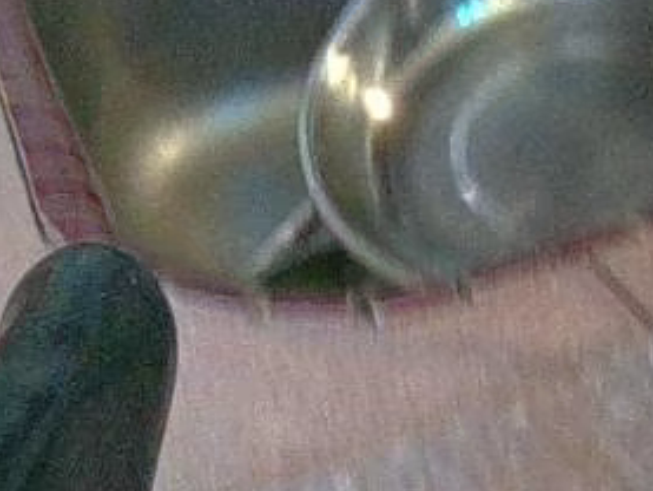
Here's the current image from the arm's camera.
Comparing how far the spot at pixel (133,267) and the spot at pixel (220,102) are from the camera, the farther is the spot at pixel (220,102).
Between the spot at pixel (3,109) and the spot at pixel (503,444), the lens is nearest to the spot at pixel (503,444).
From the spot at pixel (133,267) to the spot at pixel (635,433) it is 4 in.
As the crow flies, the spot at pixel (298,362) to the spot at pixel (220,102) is 12 in.
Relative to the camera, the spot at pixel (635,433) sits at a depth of 6 in.
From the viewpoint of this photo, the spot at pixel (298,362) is 7 in away.
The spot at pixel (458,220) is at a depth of 14 in.
